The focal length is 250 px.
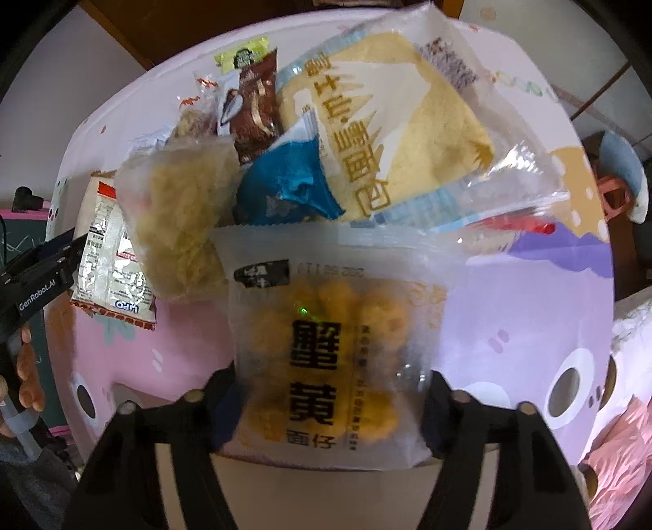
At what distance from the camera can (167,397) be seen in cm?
13.5

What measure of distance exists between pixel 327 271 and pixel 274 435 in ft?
0.21

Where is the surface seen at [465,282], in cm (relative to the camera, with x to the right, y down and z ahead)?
(7.3, 0.1, 11.7)

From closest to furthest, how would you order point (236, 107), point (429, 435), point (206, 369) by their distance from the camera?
1. point (429, 435)
2. point (236, 107)
3. point (206, 369)

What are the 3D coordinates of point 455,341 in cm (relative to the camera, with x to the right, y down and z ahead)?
(6.9, 3.2, 11.7)

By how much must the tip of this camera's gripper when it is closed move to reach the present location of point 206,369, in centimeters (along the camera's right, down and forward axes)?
(-7.4, 1.8, 0.3)

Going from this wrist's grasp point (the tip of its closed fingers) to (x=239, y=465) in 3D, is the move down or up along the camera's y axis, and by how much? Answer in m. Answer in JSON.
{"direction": "down", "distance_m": 0.082}

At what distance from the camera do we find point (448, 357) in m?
0.12

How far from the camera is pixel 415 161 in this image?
0.09 metres

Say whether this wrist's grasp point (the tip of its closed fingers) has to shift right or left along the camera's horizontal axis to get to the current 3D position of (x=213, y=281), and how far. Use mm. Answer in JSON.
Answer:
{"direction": "left", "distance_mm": 55}

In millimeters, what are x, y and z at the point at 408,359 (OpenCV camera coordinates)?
(28, 27, 80)

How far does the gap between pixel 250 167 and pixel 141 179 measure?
0.05 m

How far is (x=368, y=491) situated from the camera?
0.11 meters

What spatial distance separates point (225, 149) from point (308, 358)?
9.1 cm

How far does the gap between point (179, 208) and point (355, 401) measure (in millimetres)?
103

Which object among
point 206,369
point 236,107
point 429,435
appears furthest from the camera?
point 206,369

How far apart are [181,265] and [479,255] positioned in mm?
151

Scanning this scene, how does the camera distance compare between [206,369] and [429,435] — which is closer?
[429,435]

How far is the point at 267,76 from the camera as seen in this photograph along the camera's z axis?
103 millimetres

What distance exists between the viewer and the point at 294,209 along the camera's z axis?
89 millimetres

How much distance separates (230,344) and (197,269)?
4.9 cm

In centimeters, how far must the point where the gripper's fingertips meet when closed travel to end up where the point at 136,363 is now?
14.6

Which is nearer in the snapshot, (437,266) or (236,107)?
(437,266)

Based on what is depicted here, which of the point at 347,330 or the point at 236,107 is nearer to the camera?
the point at 347,330

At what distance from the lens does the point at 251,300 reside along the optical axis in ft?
0.28

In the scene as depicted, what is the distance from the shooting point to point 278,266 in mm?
85

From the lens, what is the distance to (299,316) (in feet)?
0.27
